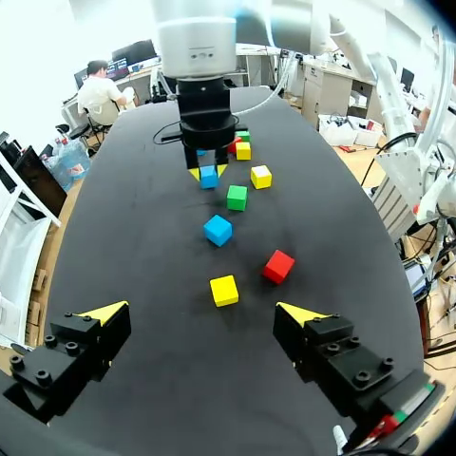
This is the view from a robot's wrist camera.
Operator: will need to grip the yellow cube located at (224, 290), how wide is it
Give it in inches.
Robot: 1.3 in
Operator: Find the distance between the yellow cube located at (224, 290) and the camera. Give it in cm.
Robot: 24.2 cm
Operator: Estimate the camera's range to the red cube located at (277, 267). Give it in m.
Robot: 0.246 m
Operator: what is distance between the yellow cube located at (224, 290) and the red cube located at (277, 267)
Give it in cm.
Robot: 7.6 cm
